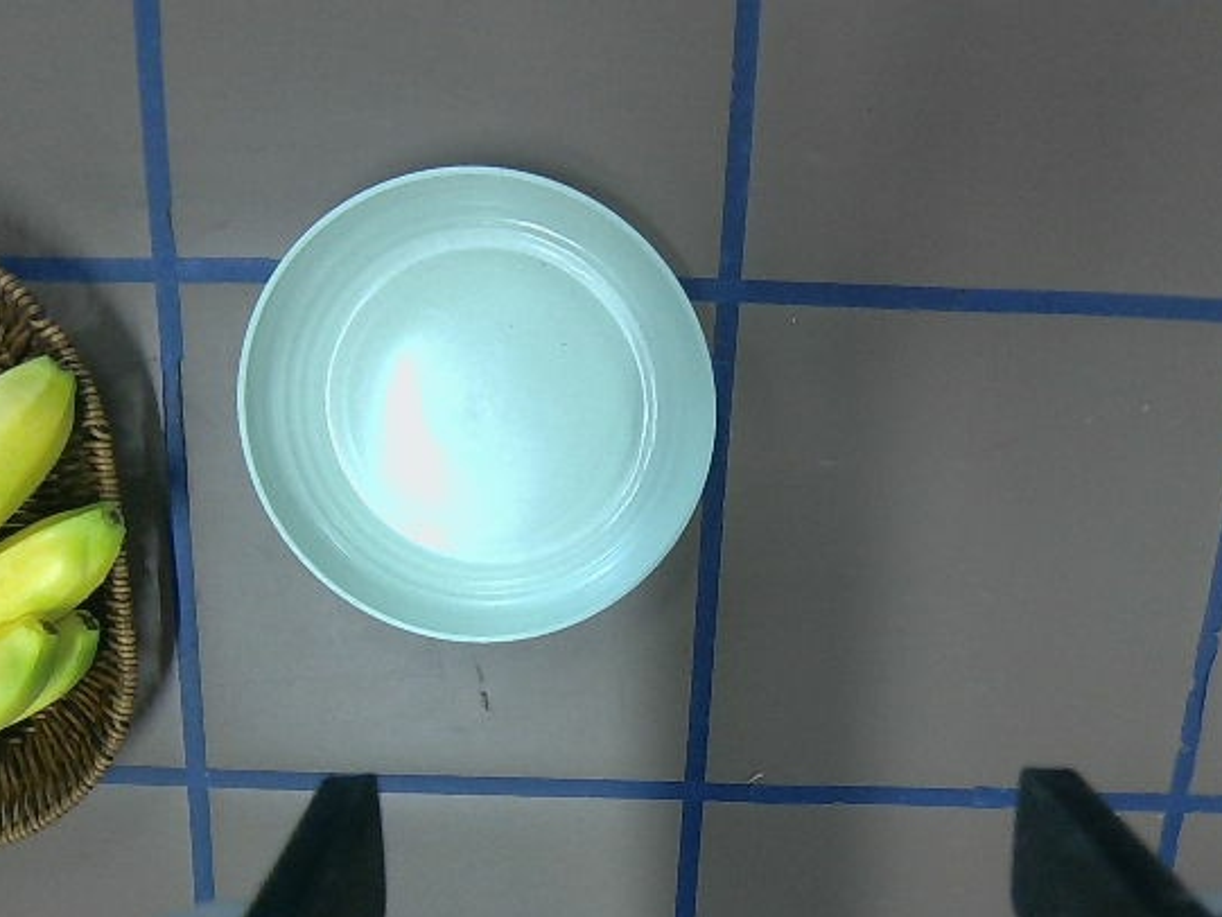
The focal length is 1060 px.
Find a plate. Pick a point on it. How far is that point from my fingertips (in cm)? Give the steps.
Where the fingertips would meet: pixel (697, 795), depth: about 15.9 cm
Plate: pixel (475, 385), depth: about 45.3 cm
Forward = object depth - fingertip depth = 45.3 - 15.9 = 29.4 cm
Right of the fingertips: about -7.4 cm
Down from the fingertips: about -10.5 cm
Distance = sqrt(forward^2 + right^2 + down^2) = sqrt(29.4^2 + (-7.4)^2 + (-10.5)^2) = 32.1 cm
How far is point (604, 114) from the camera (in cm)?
43.2
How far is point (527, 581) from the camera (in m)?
0.47
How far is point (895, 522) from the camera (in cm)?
47.9
